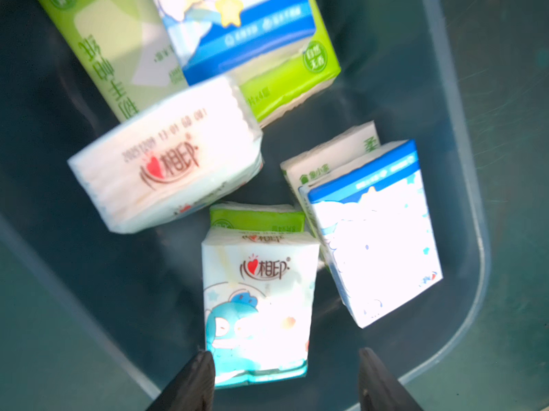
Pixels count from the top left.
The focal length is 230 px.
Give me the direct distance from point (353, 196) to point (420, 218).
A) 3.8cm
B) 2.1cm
A) 3.8cm
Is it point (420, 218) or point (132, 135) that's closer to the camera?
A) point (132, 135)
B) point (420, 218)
A) point (132, 135)
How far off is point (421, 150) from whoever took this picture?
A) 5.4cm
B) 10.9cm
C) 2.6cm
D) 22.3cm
B) 10.9cm
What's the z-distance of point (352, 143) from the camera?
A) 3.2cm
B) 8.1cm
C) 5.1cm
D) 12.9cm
D) 12.9cm
